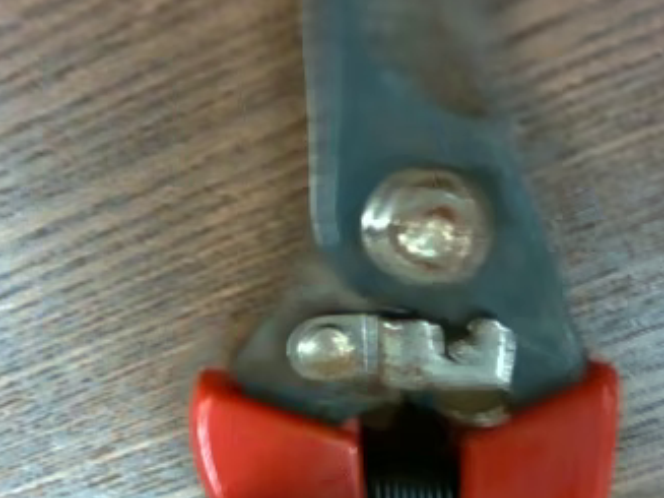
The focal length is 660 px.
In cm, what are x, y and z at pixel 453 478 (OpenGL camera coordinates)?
(1.6, -2.9, -8.4)

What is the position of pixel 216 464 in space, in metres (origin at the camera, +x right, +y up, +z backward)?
(-0.014, -0.027, -0.079)

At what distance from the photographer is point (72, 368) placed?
0.284ft

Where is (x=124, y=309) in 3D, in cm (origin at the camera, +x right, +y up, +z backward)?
(-2.7, -0.8, -8.5)

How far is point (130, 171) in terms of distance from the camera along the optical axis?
0.08 meters

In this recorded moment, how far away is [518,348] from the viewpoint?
3.24 inches

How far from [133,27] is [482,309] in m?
0.05

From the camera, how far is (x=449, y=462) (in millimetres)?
84

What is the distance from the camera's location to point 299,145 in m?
0.08

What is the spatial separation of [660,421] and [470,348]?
0.106 feet

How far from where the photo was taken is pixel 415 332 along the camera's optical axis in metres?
0.08

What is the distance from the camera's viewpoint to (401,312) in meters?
0.08

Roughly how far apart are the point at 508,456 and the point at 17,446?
0.07m

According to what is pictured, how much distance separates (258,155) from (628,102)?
4.4cm

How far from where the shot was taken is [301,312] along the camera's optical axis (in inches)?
3.27

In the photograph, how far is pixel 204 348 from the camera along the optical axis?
0.09m

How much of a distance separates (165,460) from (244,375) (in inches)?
0.81
